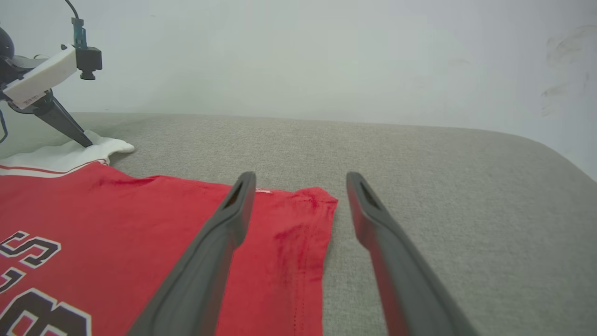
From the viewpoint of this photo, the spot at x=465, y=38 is 42 centimeters away.
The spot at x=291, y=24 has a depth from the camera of 46 centimeters.
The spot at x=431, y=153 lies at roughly 30 centimeters from the camera.
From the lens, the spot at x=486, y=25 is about 40 centimeters away.
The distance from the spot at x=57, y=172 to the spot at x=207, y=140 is 19 centimeters.
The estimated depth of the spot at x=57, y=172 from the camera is 28 centimeters.
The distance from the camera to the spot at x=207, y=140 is 34 centimeters.
